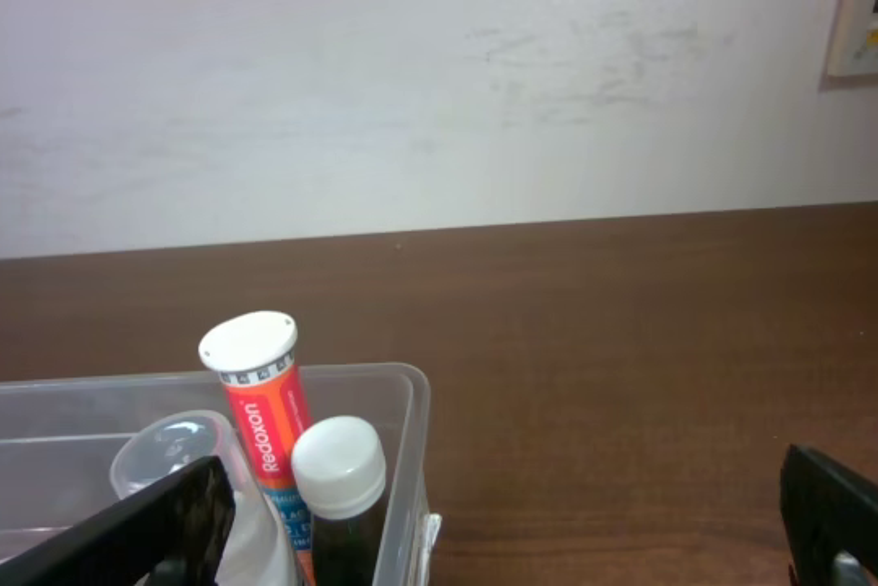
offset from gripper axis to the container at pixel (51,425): 8 inches to the left; 4 inches down
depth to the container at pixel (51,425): 10 inches
